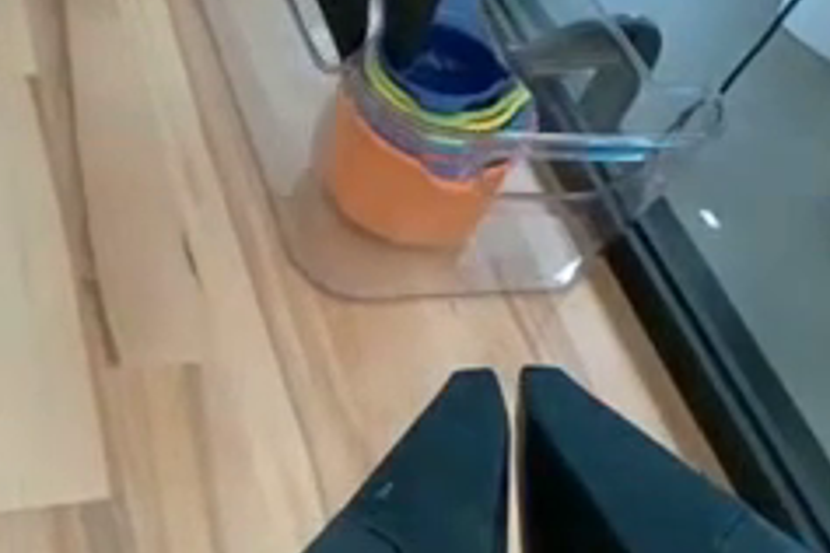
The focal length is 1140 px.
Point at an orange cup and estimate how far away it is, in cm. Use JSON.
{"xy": [415, 208], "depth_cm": 46.0}
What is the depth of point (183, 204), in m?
0.47
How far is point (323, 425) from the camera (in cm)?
42.3
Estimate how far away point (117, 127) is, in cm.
49.1
